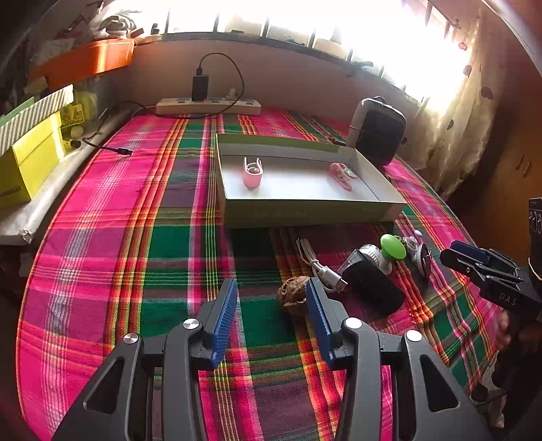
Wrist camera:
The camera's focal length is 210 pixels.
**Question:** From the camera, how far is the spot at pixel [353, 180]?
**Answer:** It's about 31.9 cm away.

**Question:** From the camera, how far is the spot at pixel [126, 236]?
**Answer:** It's about 16.4 cm away.

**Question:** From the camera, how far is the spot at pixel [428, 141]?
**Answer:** It's about 63.6 cm away.

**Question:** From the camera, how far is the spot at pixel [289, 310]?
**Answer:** It's about 13.9 cm away.

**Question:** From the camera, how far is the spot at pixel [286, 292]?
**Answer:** It's about 14.1 cm away.

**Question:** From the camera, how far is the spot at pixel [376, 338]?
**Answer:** It's about 6.6 cm away.

